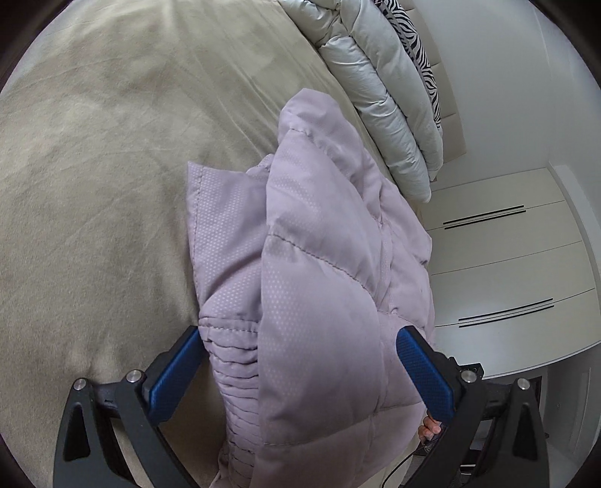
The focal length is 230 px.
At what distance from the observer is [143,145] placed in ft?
0.28

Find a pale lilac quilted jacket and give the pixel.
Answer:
(319, 270)

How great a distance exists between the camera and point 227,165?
0.450 feet

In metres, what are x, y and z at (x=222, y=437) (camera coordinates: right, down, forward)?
(-0.041, 0.097, 0.090)

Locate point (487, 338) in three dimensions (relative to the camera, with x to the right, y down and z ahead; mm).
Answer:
(1496, 642, 1295)

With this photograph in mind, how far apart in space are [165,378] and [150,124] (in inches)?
4.79

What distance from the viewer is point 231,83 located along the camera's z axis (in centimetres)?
14.7

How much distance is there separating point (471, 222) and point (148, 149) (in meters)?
2.36

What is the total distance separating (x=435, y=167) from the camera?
0.75 m

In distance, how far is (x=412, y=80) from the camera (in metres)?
0.48

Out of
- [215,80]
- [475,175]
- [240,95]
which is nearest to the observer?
[215,80]

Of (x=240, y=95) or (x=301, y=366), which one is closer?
(x=301, y=366)

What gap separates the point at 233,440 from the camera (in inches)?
3.15

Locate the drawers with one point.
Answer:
(503, 255)

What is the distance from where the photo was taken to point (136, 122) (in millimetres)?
82

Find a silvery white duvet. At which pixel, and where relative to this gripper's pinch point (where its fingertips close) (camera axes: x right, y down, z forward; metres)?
(379,94), offset (0.238, -0.519, 0.398)

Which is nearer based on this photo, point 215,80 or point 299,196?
point 299,196

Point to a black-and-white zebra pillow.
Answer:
(417, 41)

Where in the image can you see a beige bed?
(105, 169)

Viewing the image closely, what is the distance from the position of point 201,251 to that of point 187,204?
28mm

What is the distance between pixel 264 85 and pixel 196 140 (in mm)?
132

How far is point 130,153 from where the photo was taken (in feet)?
0.26
